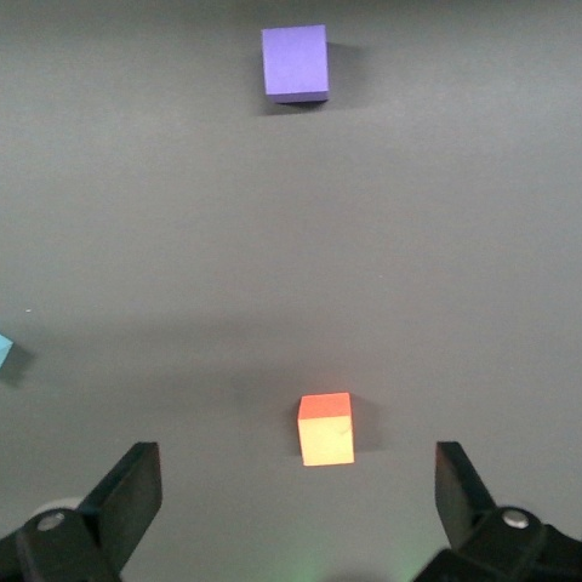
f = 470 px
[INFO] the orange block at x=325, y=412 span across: 6.2 centimetres
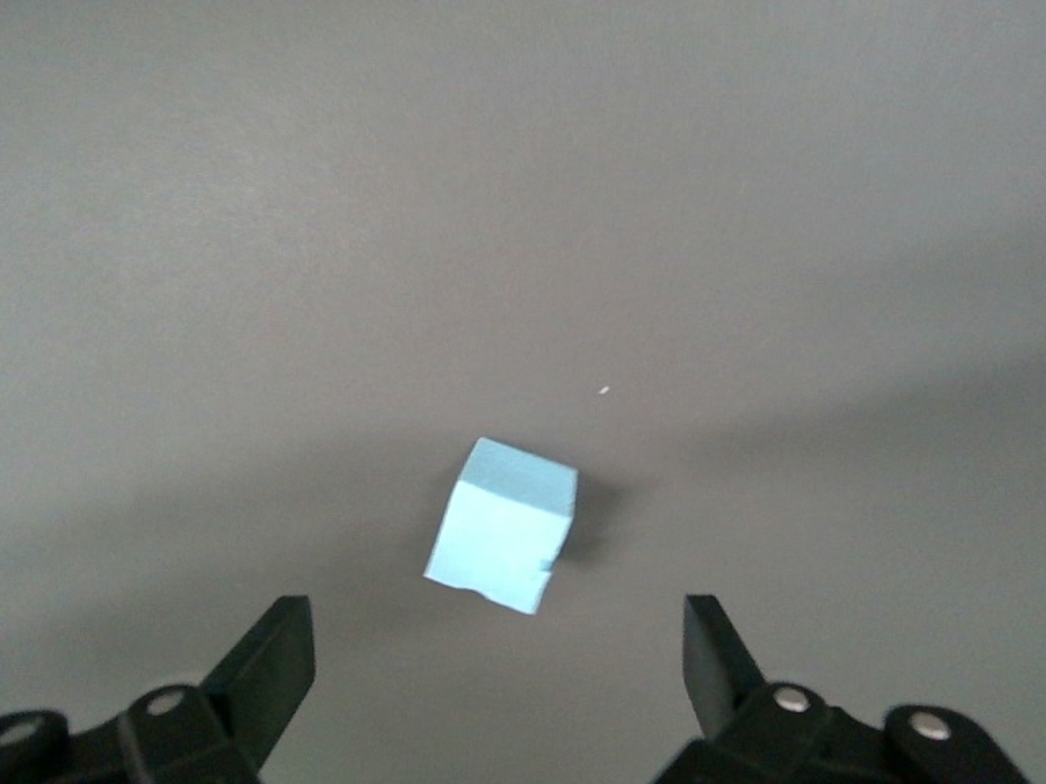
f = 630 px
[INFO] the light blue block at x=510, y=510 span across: 5.7 centimetres
